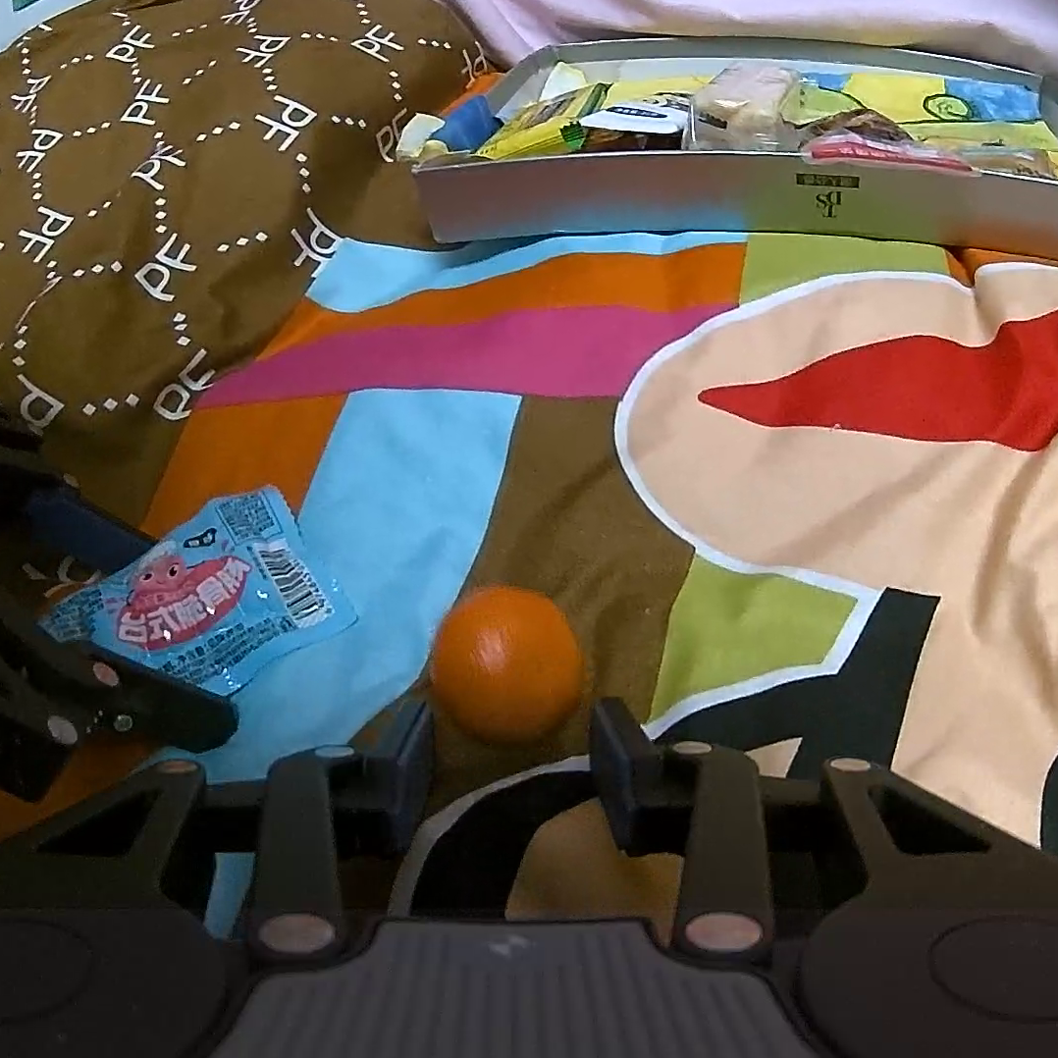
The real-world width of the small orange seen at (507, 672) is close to three centimetres.
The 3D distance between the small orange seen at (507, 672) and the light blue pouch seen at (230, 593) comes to ten centimetres.
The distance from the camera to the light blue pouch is twenty centimetres.
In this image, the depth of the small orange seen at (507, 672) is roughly fourteen centimetres.
